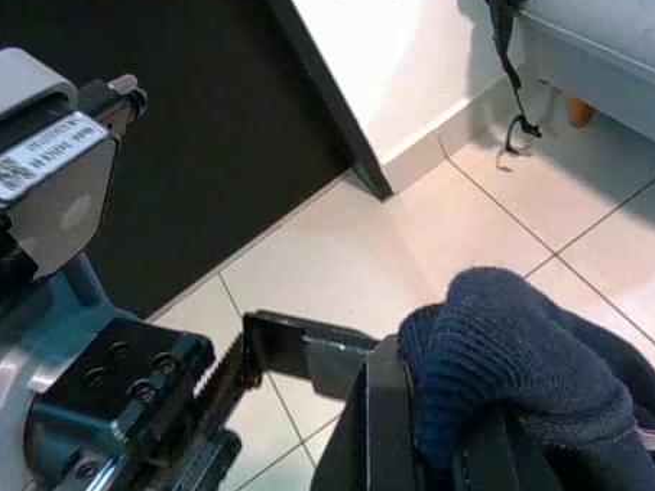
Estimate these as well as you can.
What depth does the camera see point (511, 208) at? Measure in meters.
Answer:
The camera is separated from point (511, 208) by 1.096 meters.
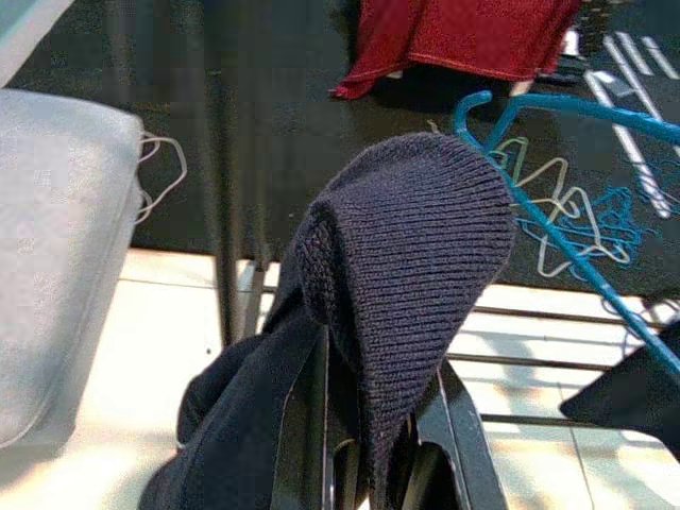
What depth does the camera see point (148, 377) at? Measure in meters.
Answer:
The camera is separated from point (148, 377) by 0.818 meters.
